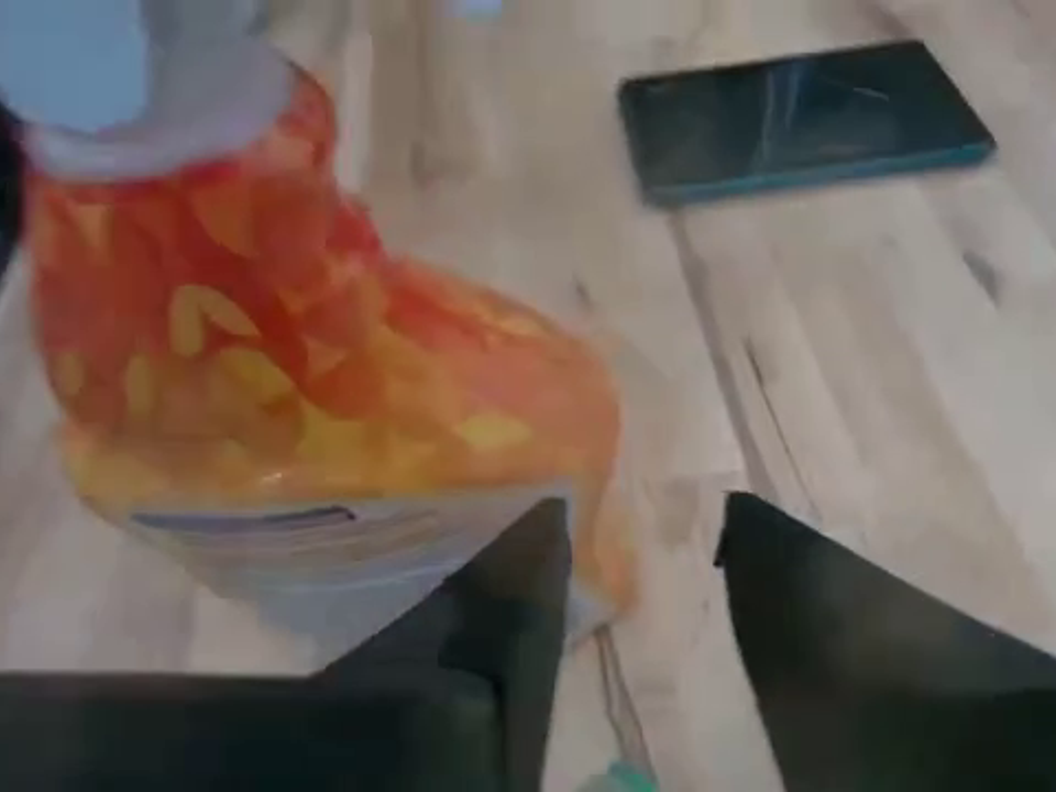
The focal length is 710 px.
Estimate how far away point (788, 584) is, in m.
0.080
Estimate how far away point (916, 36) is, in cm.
44.8
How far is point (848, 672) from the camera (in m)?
0.068
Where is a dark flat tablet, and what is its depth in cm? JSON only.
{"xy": [804, 119], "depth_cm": 39.8}
